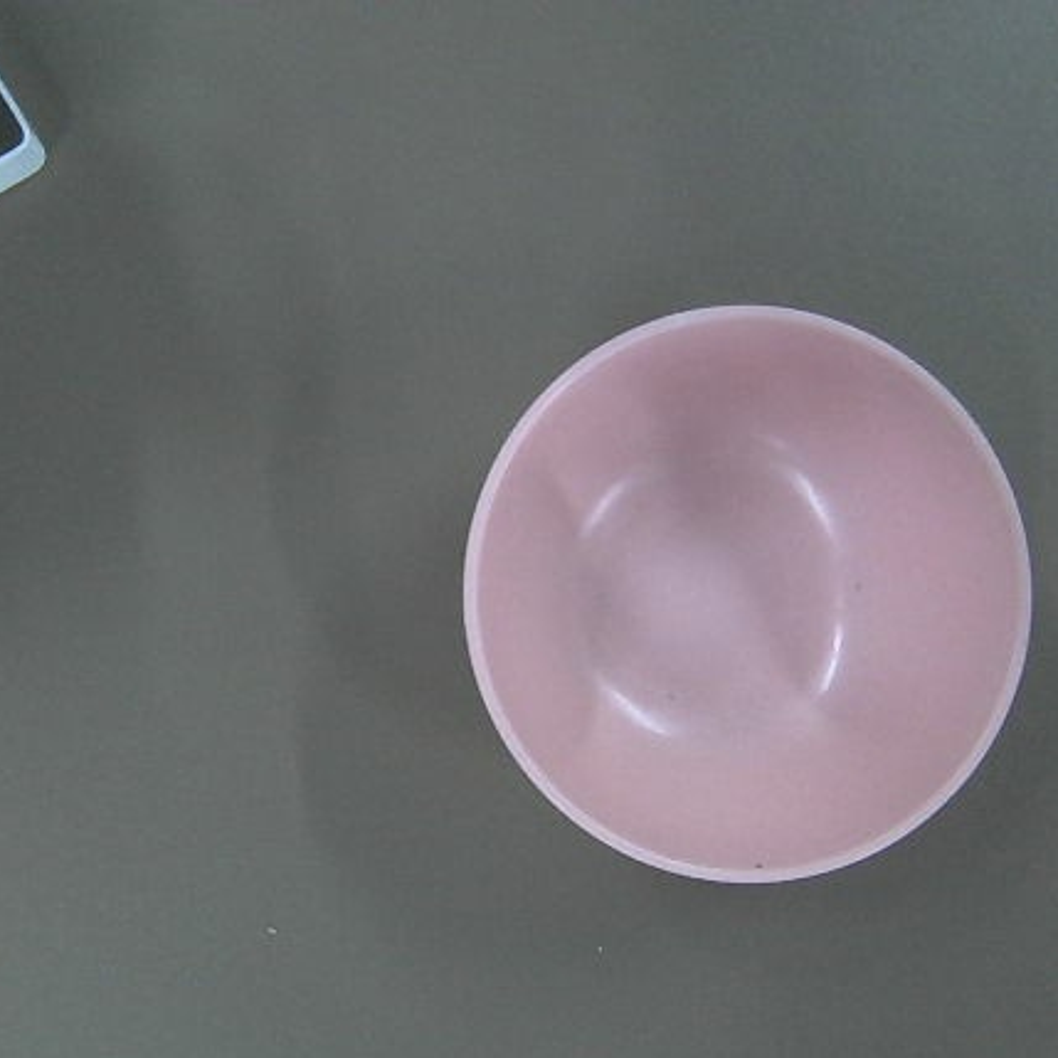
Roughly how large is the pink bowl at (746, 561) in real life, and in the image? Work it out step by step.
Real span ≈ 13.4 cm
Edge pixels: (747, 307), (747, 879)
Apparent span = 879 - 307 = 572 px
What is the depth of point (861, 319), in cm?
32.9
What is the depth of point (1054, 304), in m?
0.331
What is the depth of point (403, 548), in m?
0.320
